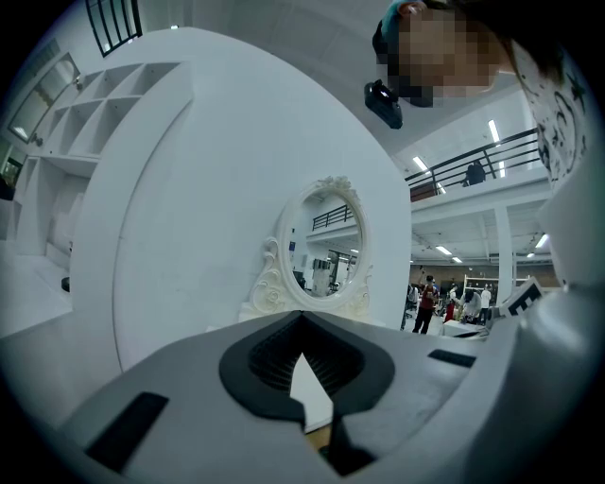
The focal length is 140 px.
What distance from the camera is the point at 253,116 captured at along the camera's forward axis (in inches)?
24.97

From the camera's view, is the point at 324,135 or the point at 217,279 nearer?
the point at 217,279

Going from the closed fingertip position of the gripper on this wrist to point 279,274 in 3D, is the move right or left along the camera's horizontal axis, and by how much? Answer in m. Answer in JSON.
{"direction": "left", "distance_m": 0.101}

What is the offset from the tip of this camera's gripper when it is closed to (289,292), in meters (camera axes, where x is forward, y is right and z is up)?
(0.489, -0.059, -0.165)

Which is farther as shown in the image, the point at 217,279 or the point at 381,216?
the point at 381,216

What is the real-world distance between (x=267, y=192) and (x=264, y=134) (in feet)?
1.146

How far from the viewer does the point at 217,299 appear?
527mm

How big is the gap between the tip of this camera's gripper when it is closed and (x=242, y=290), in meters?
0.549

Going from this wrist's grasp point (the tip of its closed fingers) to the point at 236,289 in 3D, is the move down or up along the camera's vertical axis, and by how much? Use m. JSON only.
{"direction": "down", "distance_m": 0.148}

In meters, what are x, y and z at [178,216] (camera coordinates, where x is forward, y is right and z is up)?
(0.487, -0.519, 0.107)

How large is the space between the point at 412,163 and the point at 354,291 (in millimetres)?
5882

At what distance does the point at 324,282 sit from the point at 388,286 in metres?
0.549

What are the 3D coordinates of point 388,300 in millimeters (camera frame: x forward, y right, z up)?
(908, 638, -422)

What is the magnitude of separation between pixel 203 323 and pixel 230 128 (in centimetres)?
95.4

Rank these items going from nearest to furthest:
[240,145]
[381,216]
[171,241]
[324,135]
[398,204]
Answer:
[171,241]
[240,145]
[324,135]
[381,216]
[398,204]

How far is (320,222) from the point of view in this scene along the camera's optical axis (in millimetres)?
740

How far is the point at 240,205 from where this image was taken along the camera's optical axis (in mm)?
592

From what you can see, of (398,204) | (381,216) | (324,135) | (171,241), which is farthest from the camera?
(398,204)

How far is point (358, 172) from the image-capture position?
88.5 cm

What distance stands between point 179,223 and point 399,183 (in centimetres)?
160.4

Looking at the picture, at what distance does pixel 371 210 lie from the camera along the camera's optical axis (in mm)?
895

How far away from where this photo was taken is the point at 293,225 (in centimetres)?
66.3

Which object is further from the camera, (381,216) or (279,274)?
(381,216)

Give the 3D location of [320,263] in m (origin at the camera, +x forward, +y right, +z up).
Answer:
(0.717, 0.098, -0.106)

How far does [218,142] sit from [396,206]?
4.257 feet

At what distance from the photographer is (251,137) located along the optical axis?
2.052ft

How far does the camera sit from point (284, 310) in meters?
0.588
